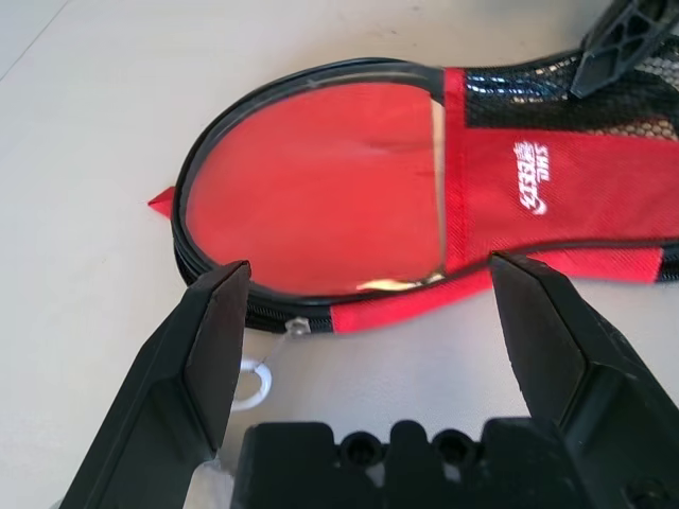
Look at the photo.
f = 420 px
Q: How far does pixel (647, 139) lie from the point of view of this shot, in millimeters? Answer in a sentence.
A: Measured from the camera, pixel (647, 139) is 204mm away.
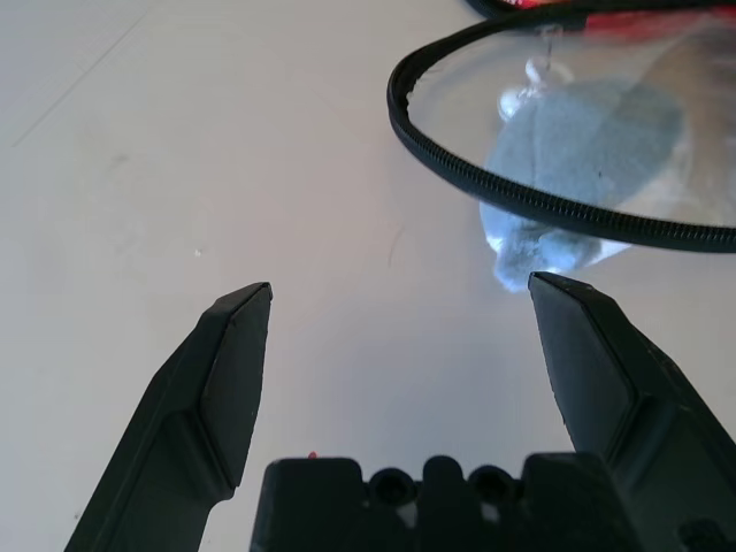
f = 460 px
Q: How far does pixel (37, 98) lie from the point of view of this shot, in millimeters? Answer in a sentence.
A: Measured from the camera, pixel (37, 98) is 360mm away.
